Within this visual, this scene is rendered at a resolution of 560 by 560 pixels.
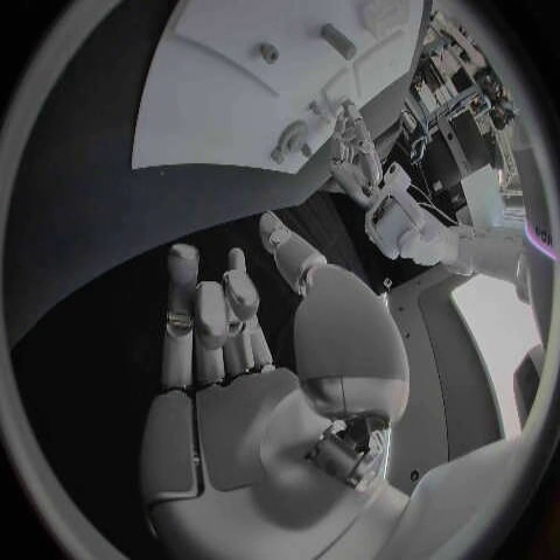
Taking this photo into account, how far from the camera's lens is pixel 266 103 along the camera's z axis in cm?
14.8

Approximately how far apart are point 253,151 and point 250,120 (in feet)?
0.21

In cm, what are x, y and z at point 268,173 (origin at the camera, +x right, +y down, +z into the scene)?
(-1.5, -19.7, 33.5)

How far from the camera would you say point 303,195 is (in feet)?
2.42

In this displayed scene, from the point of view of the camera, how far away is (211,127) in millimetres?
138

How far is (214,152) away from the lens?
174 mm

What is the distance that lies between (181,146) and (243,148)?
0.10 m

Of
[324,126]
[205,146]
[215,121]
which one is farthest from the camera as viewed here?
[324,126]

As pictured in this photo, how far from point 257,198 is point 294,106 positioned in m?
0.26

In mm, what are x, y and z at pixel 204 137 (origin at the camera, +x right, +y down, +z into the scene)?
(-82, -131, 143)

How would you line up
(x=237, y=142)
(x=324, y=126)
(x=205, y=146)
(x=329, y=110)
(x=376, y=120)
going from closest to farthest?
(x=205, y=146)
(x=237, y=142)
(x=329, y=110)
(x=324, y=126)
(x=376, y=120)

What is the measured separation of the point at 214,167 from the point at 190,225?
13.2cm

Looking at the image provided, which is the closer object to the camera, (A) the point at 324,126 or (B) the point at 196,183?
(B) the point at 196,183

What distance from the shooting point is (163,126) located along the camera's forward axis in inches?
3.82

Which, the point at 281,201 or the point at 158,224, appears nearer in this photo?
the point at 158,224

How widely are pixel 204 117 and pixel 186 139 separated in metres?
0.03

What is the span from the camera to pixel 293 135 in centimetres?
22.7

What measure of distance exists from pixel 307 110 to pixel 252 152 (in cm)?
10.8

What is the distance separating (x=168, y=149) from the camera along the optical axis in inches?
4.83

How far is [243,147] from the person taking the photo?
20.3cm

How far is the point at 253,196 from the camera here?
0.39 meters

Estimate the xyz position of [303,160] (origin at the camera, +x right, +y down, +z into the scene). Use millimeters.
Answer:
(75, -254, 372)

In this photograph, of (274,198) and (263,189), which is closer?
(263,189)
